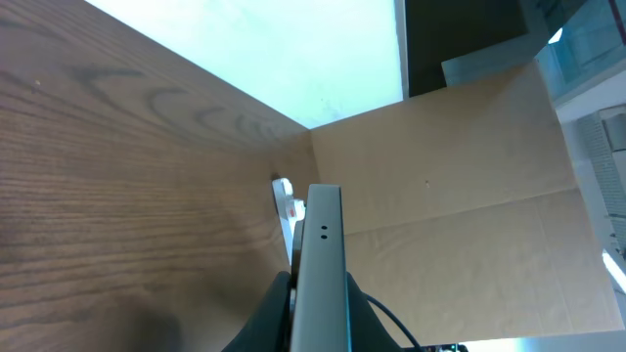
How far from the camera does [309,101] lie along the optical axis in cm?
89.8

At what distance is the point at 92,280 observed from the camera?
0.303 metres

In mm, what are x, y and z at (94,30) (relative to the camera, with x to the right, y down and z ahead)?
(-264, -174, 375)

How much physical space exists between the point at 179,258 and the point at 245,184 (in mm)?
246

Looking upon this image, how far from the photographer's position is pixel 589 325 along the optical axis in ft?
2.944

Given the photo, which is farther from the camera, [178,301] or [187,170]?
[187,170]

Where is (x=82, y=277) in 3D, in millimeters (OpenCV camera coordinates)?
(-219, 95, 295)

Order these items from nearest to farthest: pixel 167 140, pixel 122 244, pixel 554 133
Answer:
1. pixel 122 244
2. pixel 167 140
3. pixel 554 133

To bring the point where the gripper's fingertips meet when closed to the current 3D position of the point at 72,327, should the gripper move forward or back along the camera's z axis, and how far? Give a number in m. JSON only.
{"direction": "forward", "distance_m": 0.182}

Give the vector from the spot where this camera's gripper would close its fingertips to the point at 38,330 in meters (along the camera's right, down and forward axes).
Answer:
(-0.222, 0.091, 0.158)

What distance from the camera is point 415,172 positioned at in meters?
1.071

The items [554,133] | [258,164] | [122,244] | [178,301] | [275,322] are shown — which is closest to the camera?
[275,322]

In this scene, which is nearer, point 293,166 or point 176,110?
point 176,110

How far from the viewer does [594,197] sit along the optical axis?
315.5 cm

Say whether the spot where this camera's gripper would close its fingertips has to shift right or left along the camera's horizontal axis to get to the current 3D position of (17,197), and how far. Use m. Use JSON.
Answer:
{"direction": "left", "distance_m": 0.247}

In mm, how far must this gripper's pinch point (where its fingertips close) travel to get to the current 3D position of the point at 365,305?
26

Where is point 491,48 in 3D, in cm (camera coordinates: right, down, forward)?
(56.5, -41.1, 101.3)

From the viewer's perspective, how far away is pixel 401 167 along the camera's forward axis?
3.566 feet

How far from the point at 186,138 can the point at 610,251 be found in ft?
13.447

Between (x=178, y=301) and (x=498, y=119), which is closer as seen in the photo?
(x=178, y=301)

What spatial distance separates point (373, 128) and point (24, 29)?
955 millimetres

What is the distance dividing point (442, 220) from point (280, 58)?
0.740m

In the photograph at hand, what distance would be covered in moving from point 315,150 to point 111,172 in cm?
87.5

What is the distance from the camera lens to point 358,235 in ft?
3.679

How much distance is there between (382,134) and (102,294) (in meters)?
0.955

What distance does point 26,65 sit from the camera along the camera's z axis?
29.3 cm

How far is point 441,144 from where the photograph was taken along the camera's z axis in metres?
1.044
